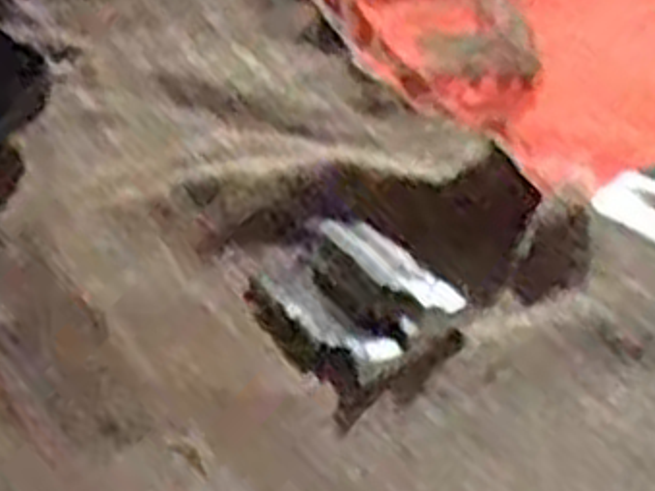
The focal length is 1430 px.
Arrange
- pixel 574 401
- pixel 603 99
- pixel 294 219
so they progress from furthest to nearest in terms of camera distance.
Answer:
pixel 603 99
pixel 294 219
pixel 574 401

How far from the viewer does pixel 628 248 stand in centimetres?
43.6

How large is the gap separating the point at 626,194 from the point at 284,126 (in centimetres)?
11.4

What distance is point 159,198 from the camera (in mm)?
449

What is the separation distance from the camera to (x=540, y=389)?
402 mm

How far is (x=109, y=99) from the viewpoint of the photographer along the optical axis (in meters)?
0.48

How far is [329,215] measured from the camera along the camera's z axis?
0.44 meters

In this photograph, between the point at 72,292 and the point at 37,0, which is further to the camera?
the point at 37,0

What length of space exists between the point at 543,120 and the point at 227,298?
13.7cm

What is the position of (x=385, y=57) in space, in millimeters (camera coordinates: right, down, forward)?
(21, -67, 505)

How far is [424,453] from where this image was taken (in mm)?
388

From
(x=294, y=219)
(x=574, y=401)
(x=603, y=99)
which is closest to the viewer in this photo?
(x=574, y=401)

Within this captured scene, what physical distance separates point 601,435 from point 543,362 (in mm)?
28

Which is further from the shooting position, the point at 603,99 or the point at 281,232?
the point at 603,99

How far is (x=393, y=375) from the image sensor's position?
1.327 feet

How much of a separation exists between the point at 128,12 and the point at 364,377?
181 millimetres

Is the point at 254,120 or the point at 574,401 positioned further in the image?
the point at 254,120

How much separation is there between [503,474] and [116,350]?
11.4 centimetres

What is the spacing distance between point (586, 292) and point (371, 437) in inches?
3.21

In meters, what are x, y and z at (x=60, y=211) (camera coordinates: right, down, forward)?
(-0.083, -0.011, 0.445)

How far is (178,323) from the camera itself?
417 mm

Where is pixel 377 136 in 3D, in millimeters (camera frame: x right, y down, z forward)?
(17, -36, 473)

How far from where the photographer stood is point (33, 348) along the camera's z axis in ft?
1.34
